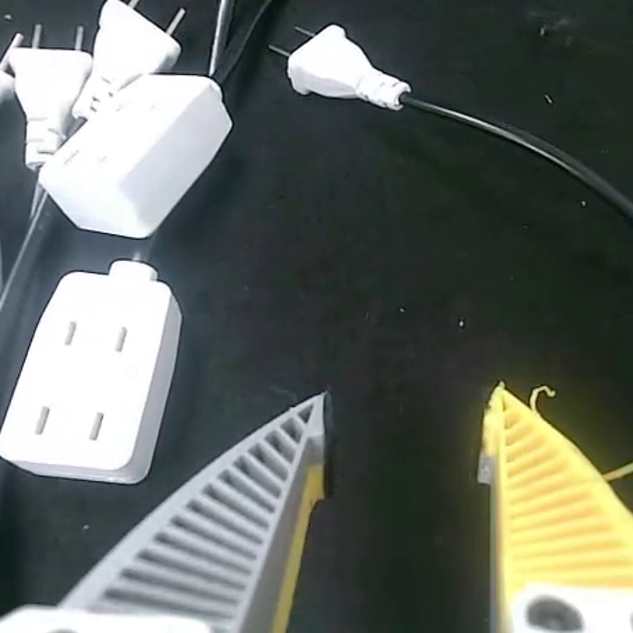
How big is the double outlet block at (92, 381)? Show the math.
Real span ≈ 5.5 cm
Opposite edges: (68, 476), (123, 260)
Span in the image = √((123 - 68)² + (476 - 260)²) = 223 px
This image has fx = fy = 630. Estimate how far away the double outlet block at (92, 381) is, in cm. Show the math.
Distance from the camera = focal length · real span / span in the image = 630 · 5.5 / 223 = 15.5 cm
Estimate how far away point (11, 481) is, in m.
0.15
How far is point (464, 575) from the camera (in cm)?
16.2
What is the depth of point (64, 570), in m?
0.15
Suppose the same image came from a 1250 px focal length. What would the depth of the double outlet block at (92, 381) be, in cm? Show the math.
Distance from the camera = focal length · real span / span in the image = 1250 · 5.5 / 223 = 30.8 cm
